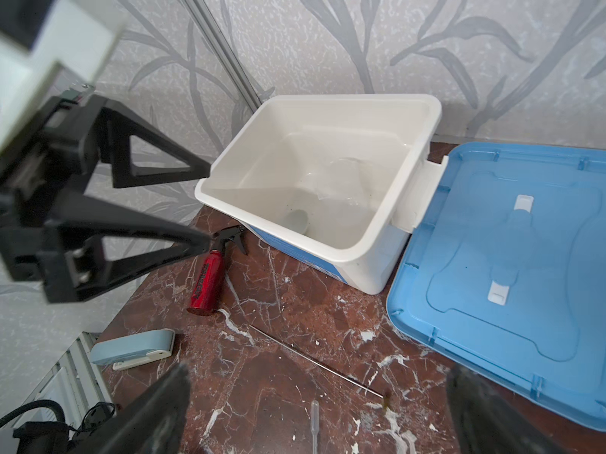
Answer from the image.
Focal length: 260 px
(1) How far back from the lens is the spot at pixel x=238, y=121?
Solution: ~80.0 centimeters
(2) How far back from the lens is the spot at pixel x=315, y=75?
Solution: ~60.5 centimeters
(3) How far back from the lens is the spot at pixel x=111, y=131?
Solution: ~20.0 centimeters
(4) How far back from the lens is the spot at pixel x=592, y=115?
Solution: ~35.5 centimeters
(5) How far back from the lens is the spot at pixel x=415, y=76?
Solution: ~46.6 centimeters
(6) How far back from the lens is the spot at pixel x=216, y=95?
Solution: ~73.1 centimeters
